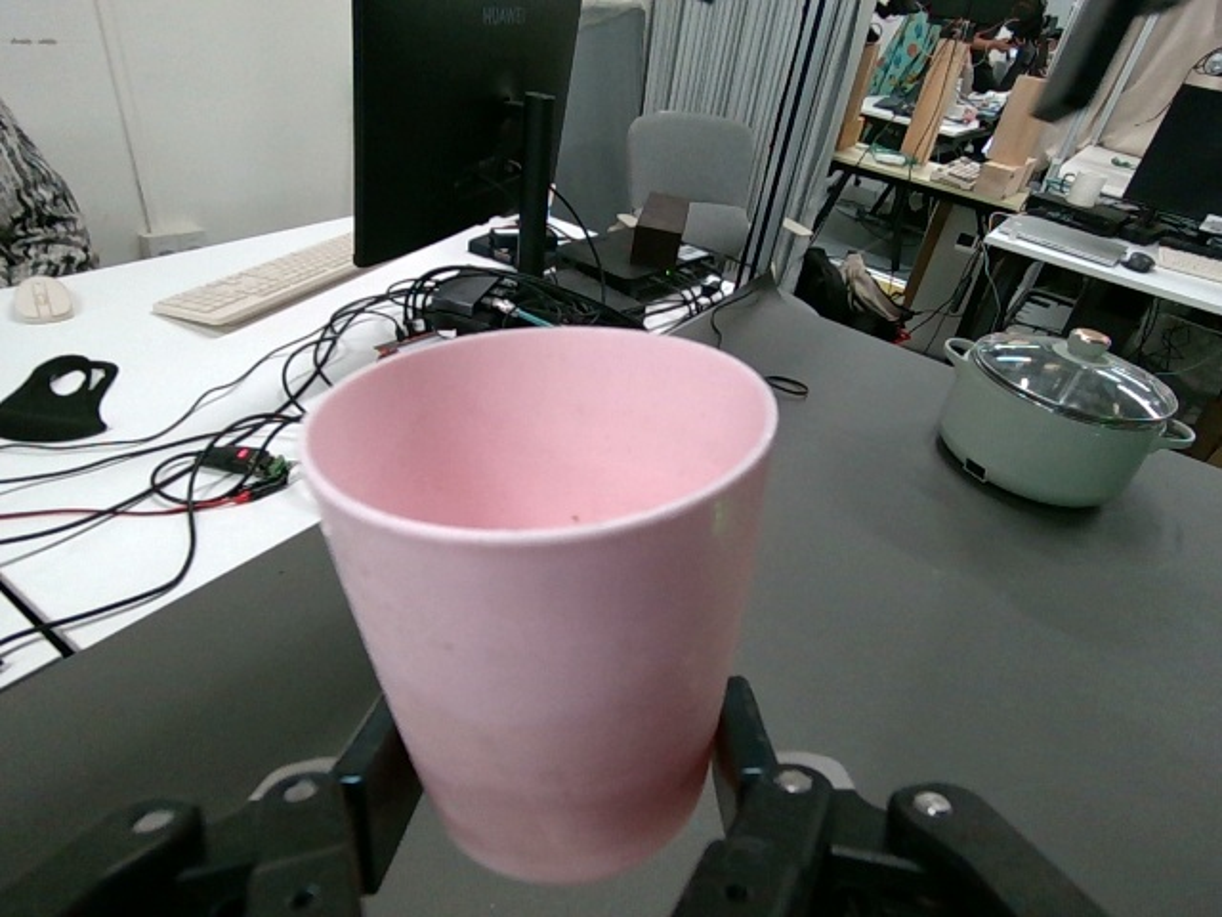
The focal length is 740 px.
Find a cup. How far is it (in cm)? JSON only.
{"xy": [541, 495], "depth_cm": 15.4}
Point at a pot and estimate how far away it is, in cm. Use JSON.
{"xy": [1054, 421], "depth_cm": 84.8}
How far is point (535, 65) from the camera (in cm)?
102.4
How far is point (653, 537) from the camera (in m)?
0.086
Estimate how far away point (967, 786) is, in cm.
58.0
